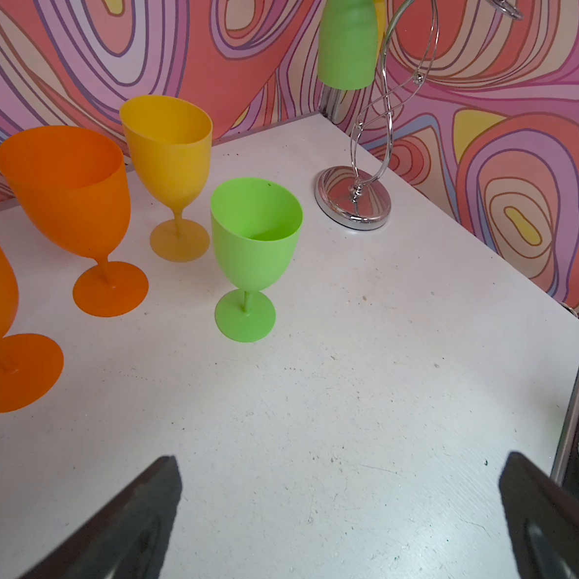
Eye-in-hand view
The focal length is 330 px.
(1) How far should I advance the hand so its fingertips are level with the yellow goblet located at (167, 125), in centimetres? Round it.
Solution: Roughly 34 centimetres ahead of the tips.
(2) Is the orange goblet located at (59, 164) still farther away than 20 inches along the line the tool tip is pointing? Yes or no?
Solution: No
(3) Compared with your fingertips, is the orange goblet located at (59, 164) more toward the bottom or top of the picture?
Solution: The orange goblet located at (59, 164) is nearer the top of the picture than the fingertips.
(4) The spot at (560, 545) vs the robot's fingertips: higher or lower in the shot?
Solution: In the shot, the spot at (560, 545) appears lower than the robot's fingertips.
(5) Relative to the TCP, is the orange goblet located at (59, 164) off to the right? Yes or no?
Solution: No
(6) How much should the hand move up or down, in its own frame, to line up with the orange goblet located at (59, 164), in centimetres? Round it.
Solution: The TCP, moving up or down in gripper coordinates to center on the orange goblet located at (59, 164), needs to go 5 centimetres up.
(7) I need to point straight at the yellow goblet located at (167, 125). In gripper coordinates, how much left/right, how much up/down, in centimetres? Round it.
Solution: It's 18 centimetres to the left and 8 centimetres up in the gripper's frame.
